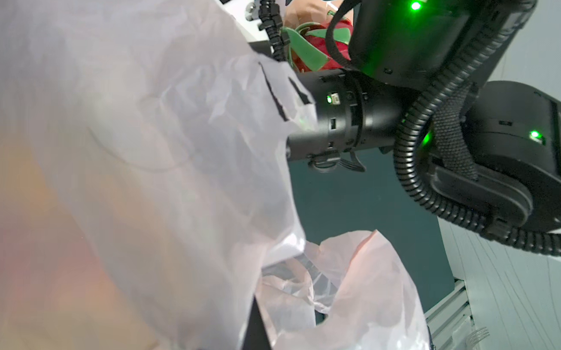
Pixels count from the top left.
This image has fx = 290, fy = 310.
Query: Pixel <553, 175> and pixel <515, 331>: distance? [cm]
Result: about 70.5 centimetres
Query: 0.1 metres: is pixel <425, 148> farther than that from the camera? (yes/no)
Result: yes
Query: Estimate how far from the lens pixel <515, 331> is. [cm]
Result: about 70.8 centimetres
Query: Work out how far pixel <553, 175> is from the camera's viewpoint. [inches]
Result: about 6.3 inches
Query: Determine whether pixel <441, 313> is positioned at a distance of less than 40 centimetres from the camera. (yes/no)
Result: no
